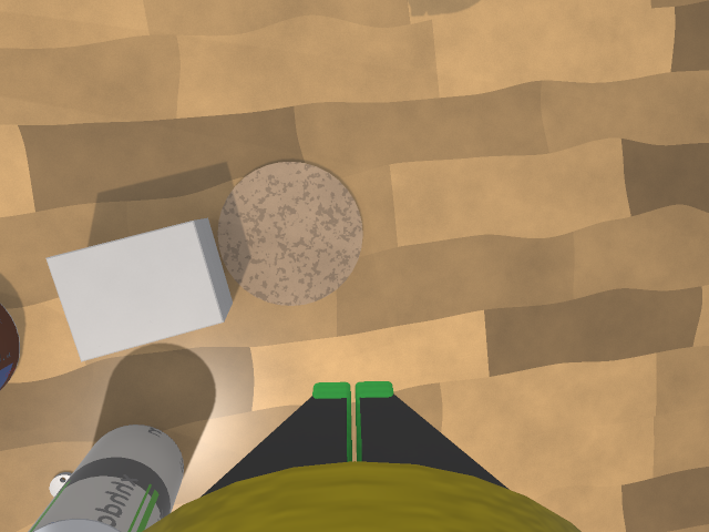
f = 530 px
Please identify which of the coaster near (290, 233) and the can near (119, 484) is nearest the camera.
the can
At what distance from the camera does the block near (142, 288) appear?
0.300 m
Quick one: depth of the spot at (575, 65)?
0.391 m
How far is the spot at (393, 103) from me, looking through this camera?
0.375 m
